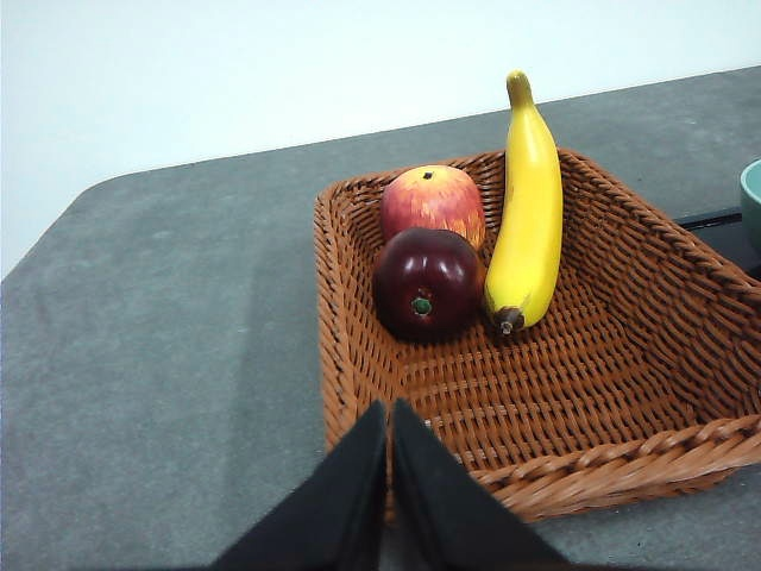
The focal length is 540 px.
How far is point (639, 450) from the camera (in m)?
0.18
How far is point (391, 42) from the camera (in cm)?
63.2
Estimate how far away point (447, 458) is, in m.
0.09
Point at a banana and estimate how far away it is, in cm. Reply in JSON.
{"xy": [521, 274], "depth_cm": 29.1}
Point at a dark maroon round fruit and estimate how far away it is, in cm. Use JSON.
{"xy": [429, 273], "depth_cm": 28.6}
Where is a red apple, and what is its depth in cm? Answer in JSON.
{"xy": [436, 196], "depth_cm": 33.6}
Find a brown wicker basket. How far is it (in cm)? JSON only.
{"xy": [622, 401], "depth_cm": 26.1}
